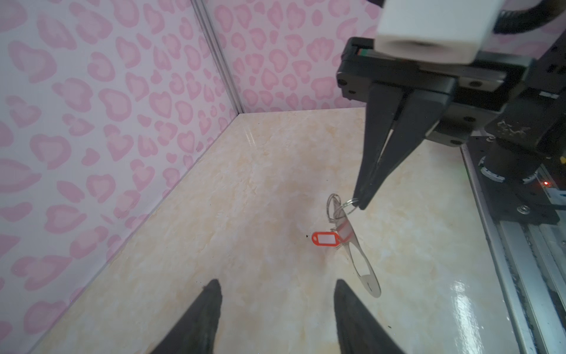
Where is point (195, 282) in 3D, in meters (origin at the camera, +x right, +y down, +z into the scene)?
(-0.152, 0.187, 0.377)

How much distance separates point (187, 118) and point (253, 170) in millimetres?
310

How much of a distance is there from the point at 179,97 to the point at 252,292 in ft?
1.918

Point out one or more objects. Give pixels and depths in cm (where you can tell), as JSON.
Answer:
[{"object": "orange-red oval plastic tag", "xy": [326, 238]}, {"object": "flat grey D-shaped metal keyring", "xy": [366, 273]}, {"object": "beige marbled tabletop", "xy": [245, 214], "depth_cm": 46.0}]

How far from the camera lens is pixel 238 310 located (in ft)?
1.061

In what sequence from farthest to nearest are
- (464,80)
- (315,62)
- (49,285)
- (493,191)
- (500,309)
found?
(315,62) → (49,285) → (493,191) → (500,309) → (464,80)

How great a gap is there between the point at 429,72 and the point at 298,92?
2.237ft

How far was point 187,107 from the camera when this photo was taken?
670mm

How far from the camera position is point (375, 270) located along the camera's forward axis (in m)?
0.310

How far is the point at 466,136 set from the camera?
0.470 ft

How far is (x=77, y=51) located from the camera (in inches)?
16.70

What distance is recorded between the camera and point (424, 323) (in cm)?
25.4

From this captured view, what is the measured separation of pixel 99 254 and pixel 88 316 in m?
0.138

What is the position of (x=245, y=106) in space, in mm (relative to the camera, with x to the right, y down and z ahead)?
(-134, -294, 885)

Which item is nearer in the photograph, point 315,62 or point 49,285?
point 49,285

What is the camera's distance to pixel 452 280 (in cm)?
27.6

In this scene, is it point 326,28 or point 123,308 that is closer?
point 123,308

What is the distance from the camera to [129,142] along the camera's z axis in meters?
0.524
